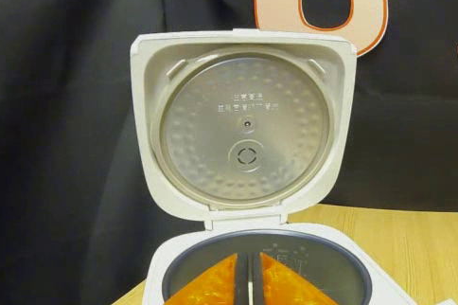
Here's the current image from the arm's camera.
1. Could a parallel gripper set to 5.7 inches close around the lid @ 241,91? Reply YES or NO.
NO.
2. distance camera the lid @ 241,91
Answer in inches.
About 12.5 inches.
